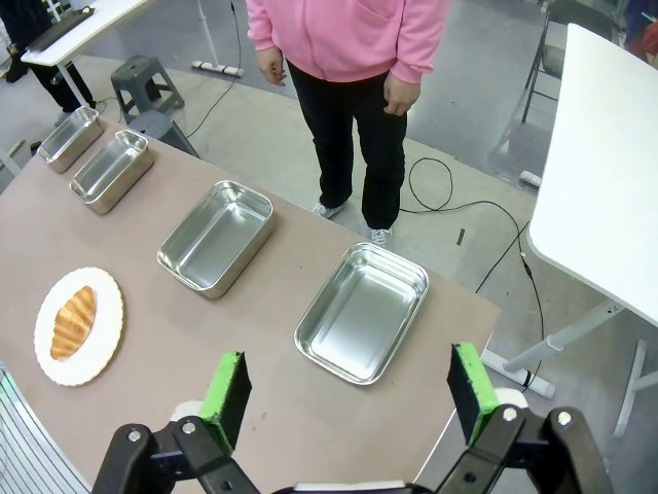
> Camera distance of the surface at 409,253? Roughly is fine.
around 161 cm
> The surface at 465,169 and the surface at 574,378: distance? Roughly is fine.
around 115 cm
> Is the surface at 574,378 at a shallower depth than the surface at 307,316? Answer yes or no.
no
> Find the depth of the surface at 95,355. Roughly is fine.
around 52 cm
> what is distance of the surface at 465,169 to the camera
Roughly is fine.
around 182 cm
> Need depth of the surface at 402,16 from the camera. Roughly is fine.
around 67 cm
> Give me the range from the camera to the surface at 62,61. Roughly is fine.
around 110 cm
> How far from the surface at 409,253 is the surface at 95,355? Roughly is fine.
around 133 cm
